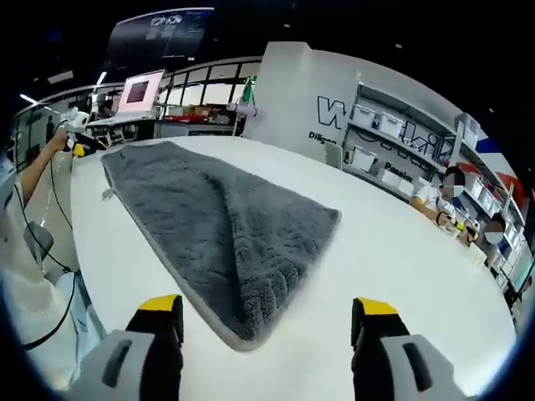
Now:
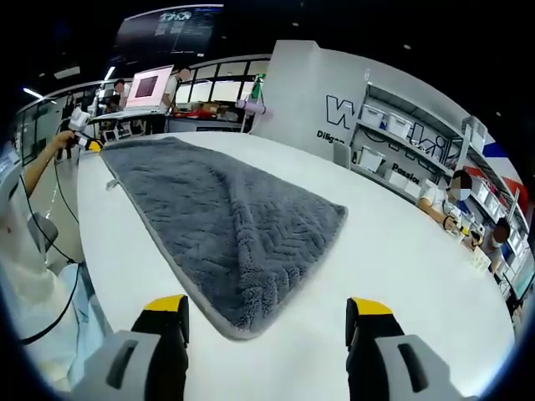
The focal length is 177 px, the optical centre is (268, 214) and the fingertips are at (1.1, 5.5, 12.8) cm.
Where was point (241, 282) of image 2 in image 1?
[240, 295]
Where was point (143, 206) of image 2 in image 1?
[142, 218]
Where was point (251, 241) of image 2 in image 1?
[246, 250]
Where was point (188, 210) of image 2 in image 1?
[187, 220]
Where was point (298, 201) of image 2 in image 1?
[291, 206]
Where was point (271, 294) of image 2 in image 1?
[269, 302]
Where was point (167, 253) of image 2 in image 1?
[171, 266]
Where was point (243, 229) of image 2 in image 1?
[238, 237]
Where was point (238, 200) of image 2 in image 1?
[233, 207]
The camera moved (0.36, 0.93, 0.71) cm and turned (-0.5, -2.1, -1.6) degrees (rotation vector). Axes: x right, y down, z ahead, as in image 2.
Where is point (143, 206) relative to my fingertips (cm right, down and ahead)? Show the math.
Match in image 1: (142, 218)
Lens distortion: too large to triangulate
Depth by eye ≈ 20.7 cm
Right of the camera ≈ -17.8 cm
Down from the camera ≈ -1.2 cm
Offset = (right, down, depth) - fingertips = (-17.8, -1.2, 20.7) - (1.1, 5.5, 12.8) = (-18.9, -6.7, 7.9) cm
Between the fingers? no
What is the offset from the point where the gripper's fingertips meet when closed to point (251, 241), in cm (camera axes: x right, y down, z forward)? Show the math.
Match in image 1: (246, 250)
Lens distortion: small
With the camera's turn undone = (246, 250) rotated by (0.5, 2.1, 1.6) degrees = (252, 248)
Disparity in y = 248 - 241 = 7 px, too small to triangulate
Depth by eye ≈ 19.5 cm
Right of the camera = (x - centre x) · depth / focal length = (251 - 268) · 19.5 / 177 = -1.9 cm
Down from the camera = (y - centre y) · depth / focal length = (241 - 214) · 19.5 / 177 = 3.0 cm
Offset = (right, down, depth) - fingertips = (-1.9, 3.0, 19.5) - (1.1, 5.5, 12.8) = (-3.0, -2.5, 6.7) cm
Between the fingers? no
